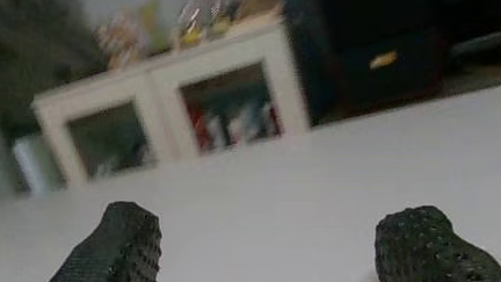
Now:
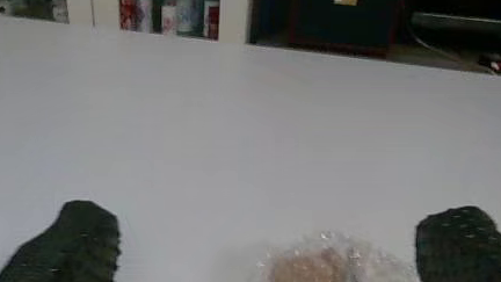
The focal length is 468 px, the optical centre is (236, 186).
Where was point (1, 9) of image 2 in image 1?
[104, 168]
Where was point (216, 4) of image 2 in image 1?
[271, 104]
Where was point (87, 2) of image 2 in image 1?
[169, 142]
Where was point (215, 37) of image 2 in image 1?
[278, 132]
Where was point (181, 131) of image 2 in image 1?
[271, 219]
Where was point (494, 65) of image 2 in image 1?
out of view
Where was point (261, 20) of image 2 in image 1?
[315, 102]
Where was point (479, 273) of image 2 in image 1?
on the gripper
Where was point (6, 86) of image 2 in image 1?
hidden
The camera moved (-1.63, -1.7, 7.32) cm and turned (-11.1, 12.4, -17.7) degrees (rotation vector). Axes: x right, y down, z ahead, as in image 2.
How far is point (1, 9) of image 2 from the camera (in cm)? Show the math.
Match in image 1: (104, 168)
Lens distortion: small
With the camera's turn undone = (104, 168) rotated by (11.1, -12.4, 17.7) degrees = (8, 9)
Parallax in x = 8 - 1 = 7 px, too small to triangulate
Depth ≈ 111.0 cm
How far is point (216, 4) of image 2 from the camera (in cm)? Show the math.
Match in image 1: (271, 104)
Lens distortion: small
With the camera's turn undone = (271, 104) rotated by (11.1, -12.4, 17.7) degrees = (209, 7)
Parallax in x = 209 - 216 = -7 px, too small to triangulate
Depth ≈ 103.9 cm
